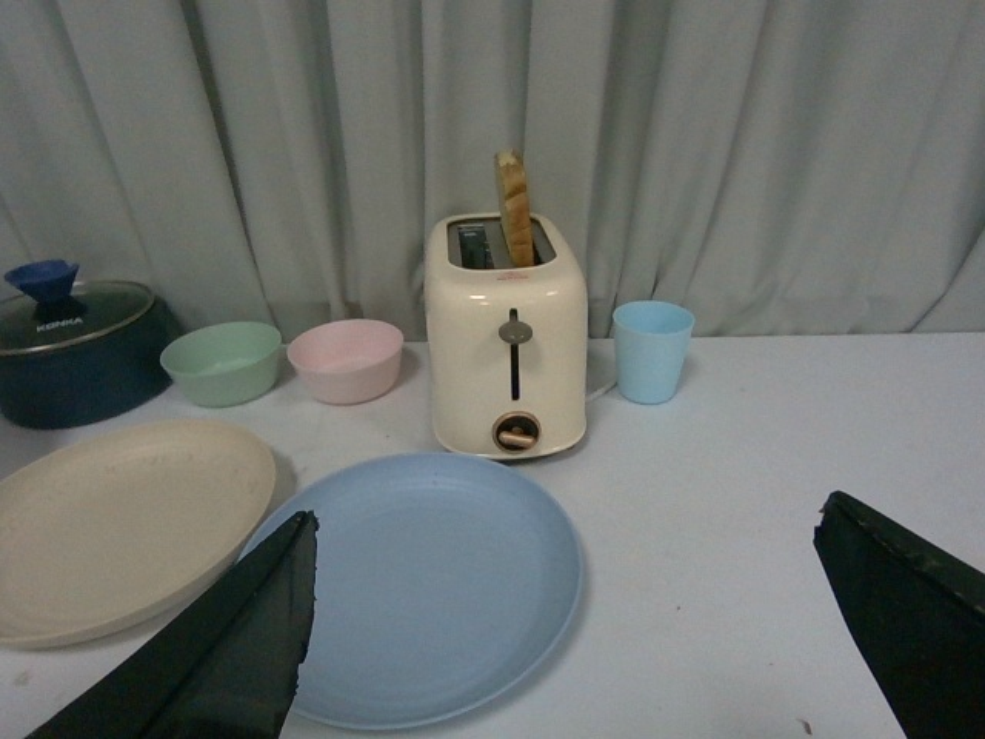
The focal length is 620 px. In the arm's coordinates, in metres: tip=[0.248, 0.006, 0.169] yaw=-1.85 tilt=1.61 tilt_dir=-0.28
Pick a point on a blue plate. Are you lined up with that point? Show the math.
Blue plate: pixel (450, 576)
Where the gripper would land if lowered straight down: below the picture
Offset right in the picture ≈ -0.046 m
Offset up in the picture ≈ 0.228 m
Picture right, in the arm's axes = (cos(yaw), sin(yaw)) = (cos(-1.85), sin(-1.85)) = (-0.276, -0.961)
Picture up, in the arm's axes = (-sin(yaw), cos(yaw)) = (0.961, -0.276)
Move = offset right × picture right + offset up × picture up = -0.046 × (-0.276, -0.961) + 0.228 × (0.961, -0.276) = (0.232, -0.019) m
Target = tip + move = (0.248, 0.006) + (0.232, -0.019) = (0.480, -0.013) m
Length of the move = √(0.232² + (-0.019)²) = 0.233 m
Lined up (within 0.02 m)? 0.233 ≥ 0.02, so no
